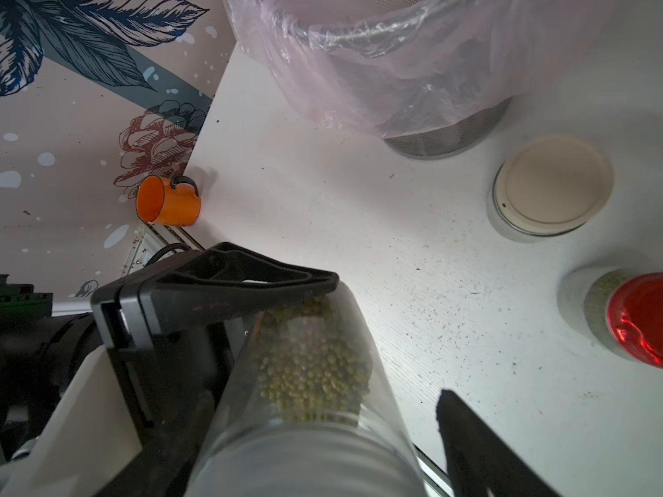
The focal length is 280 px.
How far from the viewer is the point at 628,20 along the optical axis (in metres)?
0.318

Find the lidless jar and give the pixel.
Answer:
[312,430]

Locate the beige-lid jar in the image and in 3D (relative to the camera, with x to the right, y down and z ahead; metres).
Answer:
(553, 184), at (0.190, -0.051, 0.245)

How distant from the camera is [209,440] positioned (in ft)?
0.258

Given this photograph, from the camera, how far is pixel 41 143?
0.460m

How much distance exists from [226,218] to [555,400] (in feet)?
1.851

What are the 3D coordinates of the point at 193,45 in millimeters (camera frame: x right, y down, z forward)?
(-290, -396, 569)

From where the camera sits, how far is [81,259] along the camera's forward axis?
23.53 inches

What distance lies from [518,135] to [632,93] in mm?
109

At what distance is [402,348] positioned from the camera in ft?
1.316

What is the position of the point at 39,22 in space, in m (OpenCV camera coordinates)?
(-0.435, -0.314, 0.397)

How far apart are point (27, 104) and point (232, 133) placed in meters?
0.313

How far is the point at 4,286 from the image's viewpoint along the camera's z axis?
0.164 m

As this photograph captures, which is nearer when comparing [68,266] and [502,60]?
[502,60]

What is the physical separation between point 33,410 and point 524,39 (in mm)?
325

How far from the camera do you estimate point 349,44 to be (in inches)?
6.34

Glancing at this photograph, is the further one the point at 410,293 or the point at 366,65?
the point at 410,293

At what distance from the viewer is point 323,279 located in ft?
0.446

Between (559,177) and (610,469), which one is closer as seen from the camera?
(559,177)
